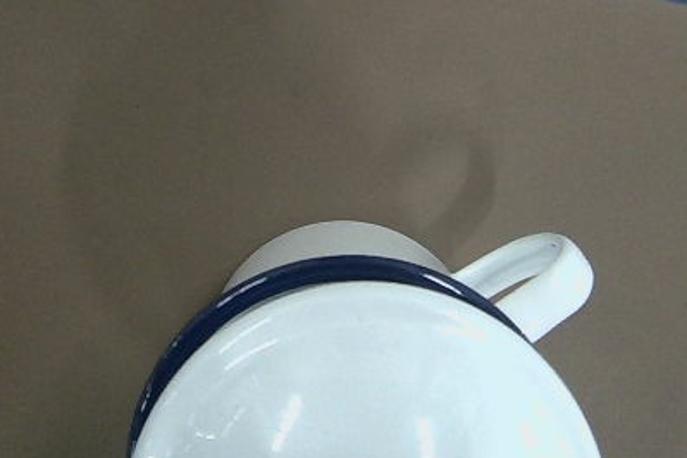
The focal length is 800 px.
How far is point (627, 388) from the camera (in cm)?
29.1
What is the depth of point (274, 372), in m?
0.159
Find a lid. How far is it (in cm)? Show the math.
Location: (343, 400)
Edge pixels: (152, 408), (577, 408)
Span in the image = 577 - 152 = 425 px
Actual span ≈ 8.8 cm
Depth = focal length * actual span / span in the image = 800 * 8.8 / 425 = 16.6 cm
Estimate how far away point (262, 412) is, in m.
0.158
